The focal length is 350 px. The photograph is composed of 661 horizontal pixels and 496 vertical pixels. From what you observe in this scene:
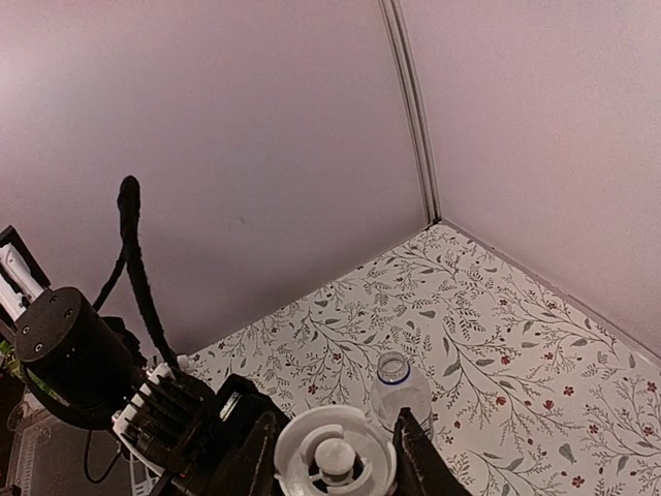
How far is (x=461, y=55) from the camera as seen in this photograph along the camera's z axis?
54.3cm

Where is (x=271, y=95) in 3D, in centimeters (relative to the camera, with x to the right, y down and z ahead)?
(-11.3, -28.1, 61.2)

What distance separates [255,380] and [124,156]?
1.555 feet

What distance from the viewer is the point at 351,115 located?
69.7 cm

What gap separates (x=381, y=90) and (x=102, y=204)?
23.85 inches

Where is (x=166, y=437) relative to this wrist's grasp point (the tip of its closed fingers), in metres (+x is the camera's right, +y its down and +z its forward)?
(-0.056, 0.011, 0.003)

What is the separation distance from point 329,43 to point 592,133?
49.3 cm

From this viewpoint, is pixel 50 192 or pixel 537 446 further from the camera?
pixel 50 192

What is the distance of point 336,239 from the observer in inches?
31.95

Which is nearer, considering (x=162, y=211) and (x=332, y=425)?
(x=332, y=425)

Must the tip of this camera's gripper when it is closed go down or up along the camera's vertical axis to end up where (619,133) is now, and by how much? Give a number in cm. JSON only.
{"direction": "up", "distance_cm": 20.1}

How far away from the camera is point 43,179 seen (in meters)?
0.483

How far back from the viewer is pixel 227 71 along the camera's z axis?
55.9 cm

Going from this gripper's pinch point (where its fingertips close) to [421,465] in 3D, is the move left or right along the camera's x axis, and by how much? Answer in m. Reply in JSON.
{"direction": "right", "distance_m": 0.018}

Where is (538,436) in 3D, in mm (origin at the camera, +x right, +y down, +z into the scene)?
(285, 262, 379)

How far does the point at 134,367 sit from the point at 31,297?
0.179 metres

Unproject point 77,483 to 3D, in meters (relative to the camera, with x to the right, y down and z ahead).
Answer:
(-0.509, 0.476, 0.466)

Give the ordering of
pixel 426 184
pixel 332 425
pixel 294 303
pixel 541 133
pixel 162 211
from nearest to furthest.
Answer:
pixel 332 425
pixel 541 133
pixel 162 211
pixel 294 303
pixel 426 184

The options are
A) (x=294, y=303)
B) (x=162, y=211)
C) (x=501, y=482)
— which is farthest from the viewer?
(x=294, y=303)

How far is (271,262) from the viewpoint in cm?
76.6

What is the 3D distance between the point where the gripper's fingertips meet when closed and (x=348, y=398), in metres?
0.480

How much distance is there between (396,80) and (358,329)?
0.527 metres

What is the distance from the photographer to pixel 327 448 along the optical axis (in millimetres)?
81

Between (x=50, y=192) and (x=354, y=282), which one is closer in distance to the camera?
(x=50, y=192)

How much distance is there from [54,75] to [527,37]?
0.761m

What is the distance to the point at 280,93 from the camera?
0.618 metres

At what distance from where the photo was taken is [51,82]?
1.388 ft
